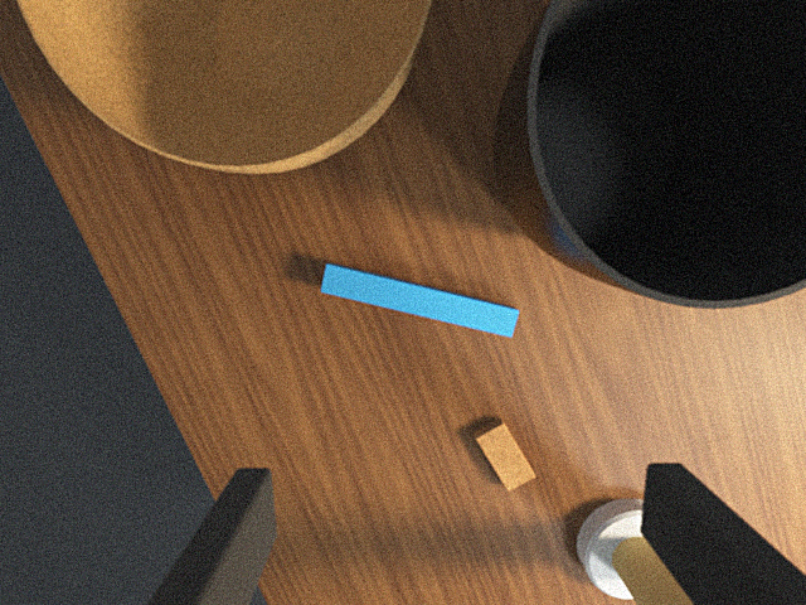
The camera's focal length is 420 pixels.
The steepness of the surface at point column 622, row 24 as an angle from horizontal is 76°.
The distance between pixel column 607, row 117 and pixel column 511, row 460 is 28.8 centimeters.
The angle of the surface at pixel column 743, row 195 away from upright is 9°.
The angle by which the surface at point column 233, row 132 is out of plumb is 44°.
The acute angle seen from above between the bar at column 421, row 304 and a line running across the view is 14°.
